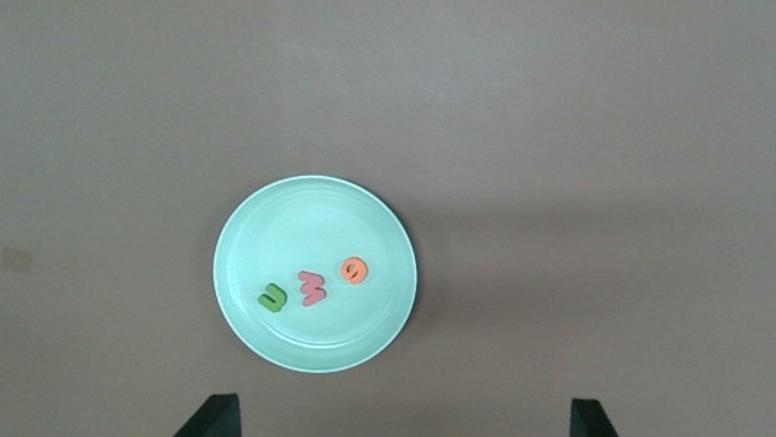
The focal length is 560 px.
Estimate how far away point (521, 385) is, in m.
0.589
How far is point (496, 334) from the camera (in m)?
0.582
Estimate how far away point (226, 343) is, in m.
0.584
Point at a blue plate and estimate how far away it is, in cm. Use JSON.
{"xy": [316, 311], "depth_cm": 57.3}
